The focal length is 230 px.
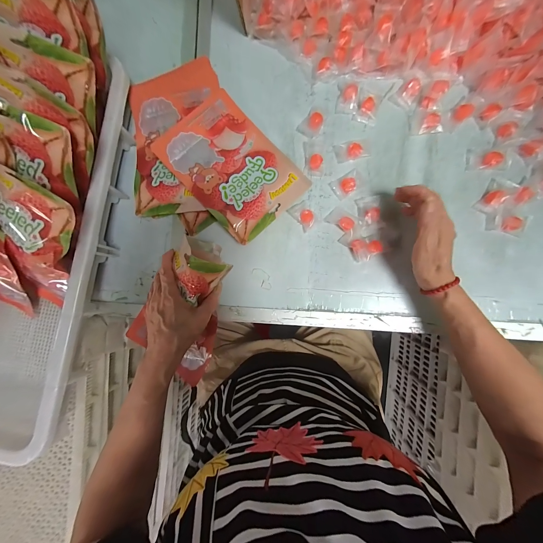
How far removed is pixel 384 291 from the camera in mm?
359

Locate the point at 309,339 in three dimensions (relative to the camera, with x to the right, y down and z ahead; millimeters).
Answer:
(81, 147, 494)

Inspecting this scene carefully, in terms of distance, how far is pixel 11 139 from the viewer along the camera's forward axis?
281 millimetres

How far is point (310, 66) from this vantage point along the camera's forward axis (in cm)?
38.4

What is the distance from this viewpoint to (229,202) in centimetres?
37.0

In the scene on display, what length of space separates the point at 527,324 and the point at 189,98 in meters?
0.637

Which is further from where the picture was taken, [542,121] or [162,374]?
[542,121]

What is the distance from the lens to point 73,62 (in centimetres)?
28.0

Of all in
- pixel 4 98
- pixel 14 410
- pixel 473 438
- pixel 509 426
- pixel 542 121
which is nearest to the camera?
pixel 509 426

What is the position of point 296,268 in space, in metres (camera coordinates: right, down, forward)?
(0.041, -0.005, 0.379)

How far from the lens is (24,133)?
280 mm

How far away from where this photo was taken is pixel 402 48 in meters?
0.335

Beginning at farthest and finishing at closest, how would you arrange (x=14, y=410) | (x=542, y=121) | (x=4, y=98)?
(x=14, y=410) → (x=542, y=121) → (x=4, y=98)

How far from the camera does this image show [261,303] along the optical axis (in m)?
0.381

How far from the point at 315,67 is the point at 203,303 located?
0.426 metres

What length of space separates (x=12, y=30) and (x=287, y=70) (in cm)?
36.0

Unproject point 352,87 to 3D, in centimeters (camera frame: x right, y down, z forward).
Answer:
(13.0, -29.4, 36.6)

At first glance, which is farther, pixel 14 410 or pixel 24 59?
pixel 14 410

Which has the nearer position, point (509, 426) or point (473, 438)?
point (509, 426)

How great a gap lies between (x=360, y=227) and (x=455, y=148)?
7.47 inches

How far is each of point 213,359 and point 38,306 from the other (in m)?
0.312

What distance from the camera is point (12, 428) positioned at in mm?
378
